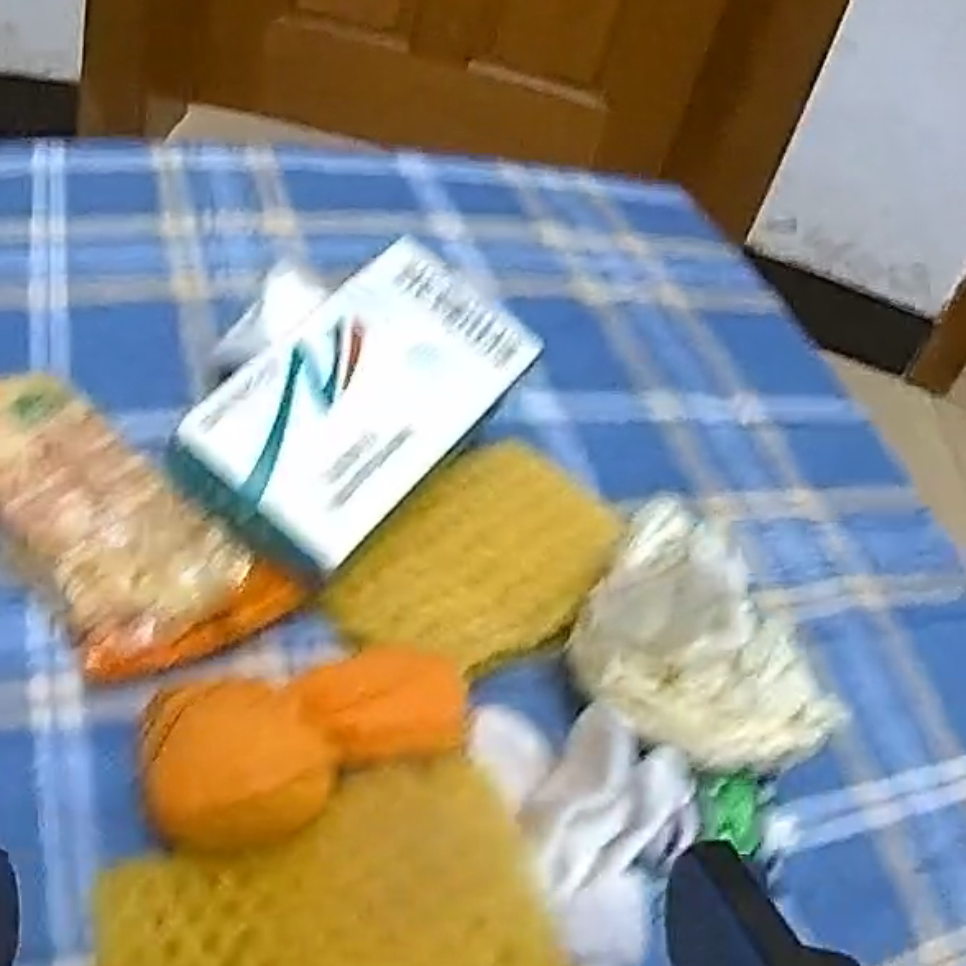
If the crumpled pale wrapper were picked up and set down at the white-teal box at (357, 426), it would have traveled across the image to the left.
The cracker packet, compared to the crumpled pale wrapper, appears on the left side in the image.
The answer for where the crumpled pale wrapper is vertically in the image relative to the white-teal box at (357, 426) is down.
